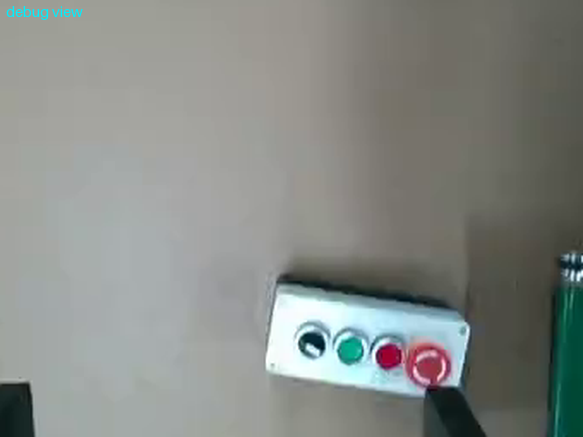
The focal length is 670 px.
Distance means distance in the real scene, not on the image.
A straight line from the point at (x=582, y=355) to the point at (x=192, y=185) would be 38.2 cm long.
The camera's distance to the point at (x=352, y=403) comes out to 66.7 cm.
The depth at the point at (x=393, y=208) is 63.6 cm.
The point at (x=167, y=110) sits 61.5 cm from the camera.
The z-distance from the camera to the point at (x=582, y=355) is 60.0 cm.
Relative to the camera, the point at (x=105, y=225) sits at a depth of 63.1 cm.
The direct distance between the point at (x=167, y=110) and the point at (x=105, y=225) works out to 12.5 cm.
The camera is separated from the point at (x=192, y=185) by 62.7 cm.
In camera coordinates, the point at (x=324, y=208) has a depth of 63.4 cm.
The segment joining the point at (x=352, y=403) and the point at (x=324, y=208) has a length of 19.6 cm.
